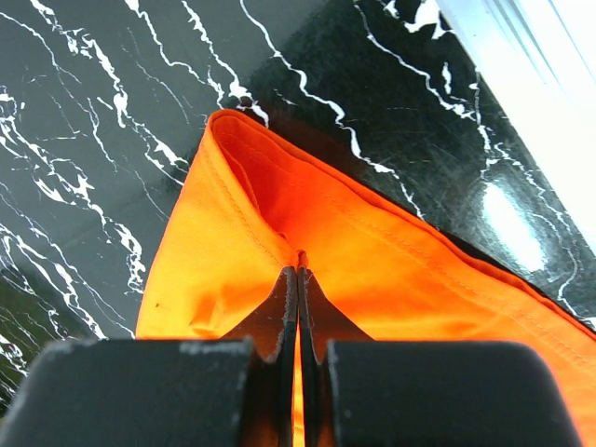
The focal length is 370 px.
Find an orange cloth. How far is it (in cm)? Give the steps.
Pixel: (259, 200)
Opposite edges: (170, 220), (567, 315)
Size in pixels = √((567 − 170)² + (315 − 220)²) = 408 px
Physical size ≈ 22.7 cm
Depth = focal length × physical size ÷ size in pixels = 370 × 22.7 ÷ 408 = 20.6 cm
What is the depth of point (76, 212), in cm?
28.2
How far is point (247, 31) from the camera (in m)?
0.173
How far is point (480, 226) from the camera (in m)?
0.181
